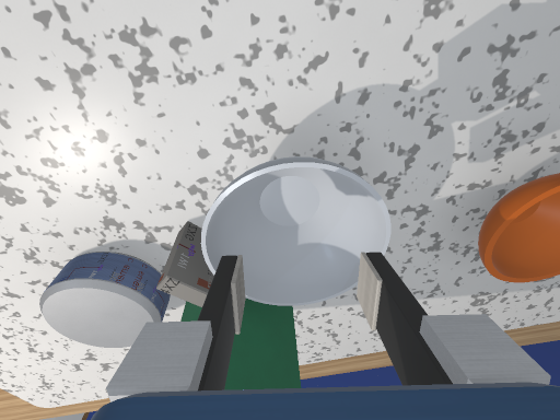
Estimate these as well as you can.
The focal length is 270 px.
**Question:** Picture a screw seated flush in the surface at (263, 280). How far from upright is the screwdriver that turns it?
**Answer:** 67°

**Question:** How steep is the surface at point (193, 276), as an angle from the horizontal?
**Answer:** 90°

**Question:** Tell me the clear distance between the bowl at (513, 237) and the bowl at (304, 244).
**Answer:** 7.9 cm

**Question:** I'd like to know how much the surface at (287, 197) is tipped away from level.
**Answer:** 0°

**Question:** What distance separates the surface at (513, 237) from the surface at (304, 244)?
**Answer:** 16.7 cm

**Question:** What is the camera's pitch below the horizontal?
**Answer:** 55°

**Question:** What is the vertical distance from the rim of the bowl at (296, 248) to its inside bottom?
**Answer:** 4.6 cm

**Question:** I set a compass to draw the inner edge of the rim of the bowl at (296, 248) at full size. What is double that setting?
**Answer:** 9.9 cm

